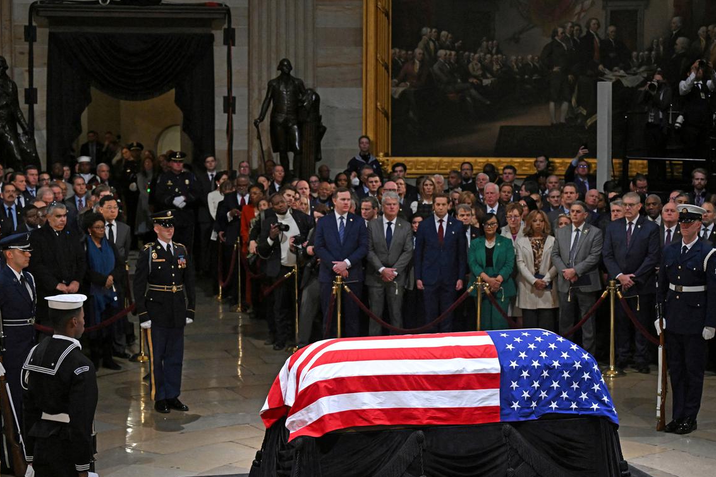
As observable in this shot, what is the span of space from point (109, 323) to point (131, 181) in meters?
7.70

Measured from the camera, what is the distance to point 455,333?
304 inches

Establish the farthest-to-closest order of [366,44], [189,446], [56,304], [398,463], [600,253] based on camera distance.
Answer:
[366,44]
[600,253]
[189,446]
[398,463]
[56,304]

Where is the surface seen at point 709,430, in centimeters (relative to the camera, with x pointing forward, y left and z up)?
(943, -294, -161)

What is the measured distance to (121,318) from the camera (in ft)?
40.4

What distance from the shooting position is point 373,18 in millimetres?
18918

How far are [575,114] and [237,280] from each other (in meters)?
7.16

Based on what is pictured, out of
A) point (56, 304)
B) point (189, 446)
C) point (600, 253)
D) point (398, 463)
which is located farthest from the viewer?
point (600, 253)

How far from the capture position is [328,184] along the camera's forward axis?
1419cm

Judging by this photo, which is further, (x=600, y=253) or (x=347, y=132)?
(x=347, y=132)

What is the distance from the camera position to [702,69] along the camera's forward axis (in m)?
16.8

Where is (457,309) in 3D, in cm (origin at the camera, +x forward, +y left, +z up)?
(1203, -106, -76)

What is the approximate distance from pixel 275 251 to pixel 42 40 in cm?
796

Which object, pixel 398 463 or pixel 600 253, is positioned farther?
pixel 600 253

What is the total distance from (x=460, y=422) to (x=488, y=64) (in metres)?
12.5

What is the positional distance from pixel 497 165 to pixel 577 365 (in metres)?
11.6

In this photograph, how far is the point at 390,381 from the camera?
7.25 meters

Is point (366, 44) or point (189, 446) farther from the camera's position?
point (366, 44)

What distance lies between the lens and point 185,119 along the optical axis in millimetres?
18959

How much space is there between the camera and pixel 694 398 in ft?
30.2

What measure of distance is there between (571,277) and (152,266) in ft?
13.8

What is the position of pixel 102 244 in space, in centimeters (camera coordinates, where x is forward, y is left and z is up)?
(1160, 262, -6)

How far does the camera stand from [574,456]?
7.50m
